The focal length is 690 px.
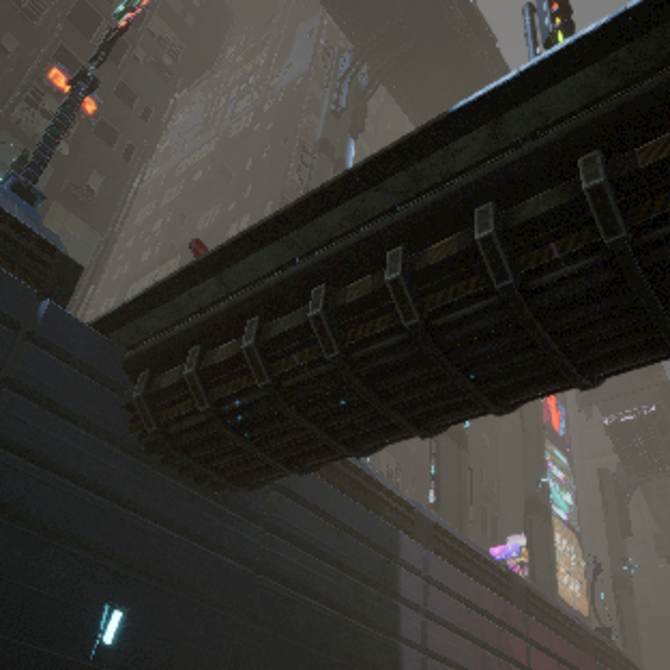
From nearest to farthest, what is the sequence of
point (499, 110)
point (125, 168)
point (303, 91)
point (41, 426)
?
1. point (499, 110)
2. point (41, 426)
3. point (125, 168)
4. point (303, 91)

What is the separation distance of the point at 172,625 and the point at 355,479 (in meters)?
7.24

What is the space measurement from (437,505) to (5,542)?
2149 centimetres

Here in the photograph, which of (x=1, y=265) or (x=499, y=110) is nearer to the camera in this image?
(x=499, y=110)

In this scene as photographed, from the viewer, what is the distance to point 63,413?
11482 millimetres

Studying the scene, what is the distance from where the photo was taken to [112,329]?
12784 millimetres

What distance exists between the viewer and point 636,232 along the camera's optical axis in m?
7.56

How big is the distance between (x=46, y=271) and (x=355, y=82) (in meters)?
27.4

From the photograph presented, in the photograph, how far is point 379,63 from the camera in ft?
118

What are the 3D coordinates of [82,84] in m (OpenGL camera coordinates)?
(-5.87, 5.81, -16.58)

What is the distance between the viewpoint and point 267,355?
34.3ft

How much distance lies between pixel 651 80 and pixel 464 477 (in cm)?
2553

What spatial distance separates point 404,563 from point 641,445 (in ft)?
109

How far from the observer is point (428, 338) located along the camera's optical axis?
8.99 meters

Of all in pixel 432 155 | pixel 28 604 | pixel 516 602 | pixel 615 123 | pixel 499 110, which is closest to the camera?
pixel 615 123

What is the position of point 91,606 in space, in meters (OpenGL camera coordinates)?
(-3.85, -4.32, -10.77)

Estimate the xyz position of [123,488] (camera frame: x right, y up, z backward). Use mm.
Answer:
(-3614, -2658, -11768)

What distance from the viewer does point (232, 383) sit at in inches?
424

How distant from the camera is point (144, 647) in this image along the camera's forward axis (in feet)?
36.9

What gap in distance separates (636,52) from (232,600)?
10.9 metres

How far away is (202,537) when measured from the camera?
1275 cm

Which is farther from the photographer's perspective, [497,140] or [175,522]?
[175,522]
